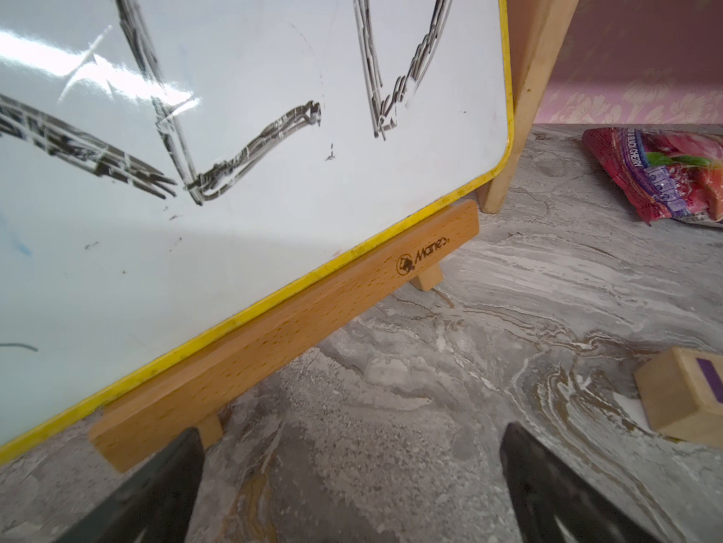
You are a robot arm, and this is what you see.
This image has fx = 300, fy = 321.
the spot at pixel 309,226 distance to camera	14.2 cm
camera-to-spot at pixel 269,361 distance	12.4 cm
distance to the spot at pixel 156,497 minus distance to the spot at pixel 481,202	-18.8 cm
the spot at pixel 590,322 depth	19.3 cm
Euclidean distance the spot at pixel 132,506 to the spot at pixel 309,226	10.5 cm
